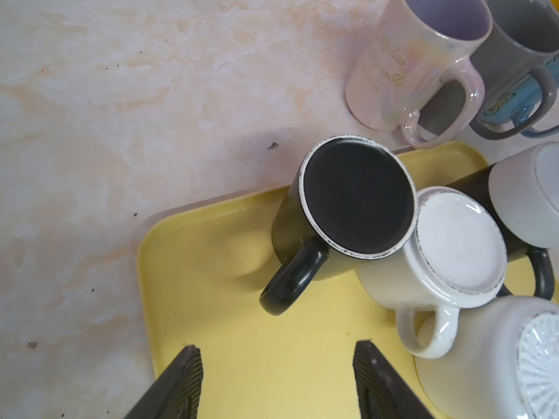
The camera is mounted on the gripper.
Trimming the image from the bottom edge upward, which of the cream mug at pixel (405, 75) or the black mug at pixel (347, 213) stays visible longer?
the cream mug
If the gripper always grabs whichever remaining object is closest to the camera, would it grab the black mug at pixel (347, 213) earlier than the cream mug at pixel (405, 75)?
yes
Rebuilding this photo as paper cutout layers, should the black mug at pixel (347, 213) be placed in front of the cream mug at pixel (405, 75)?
yes
